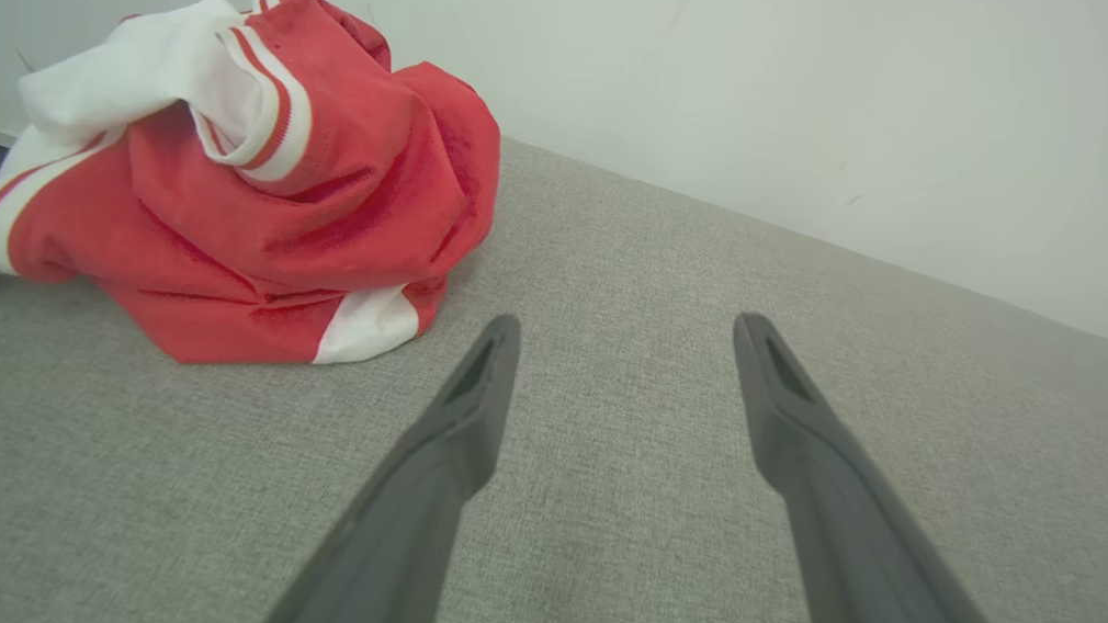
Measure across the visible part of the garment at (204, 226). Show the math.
True size ≈ 13.0 cm
Endpoints: (176, 357), (251, 9)
Size in the image = √((251 − 176)² + (357 − 9)²) = 356 px
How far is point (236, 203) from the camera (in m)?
0.174
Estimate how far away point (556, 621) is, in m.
0.170
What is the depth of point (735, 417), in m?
0.247
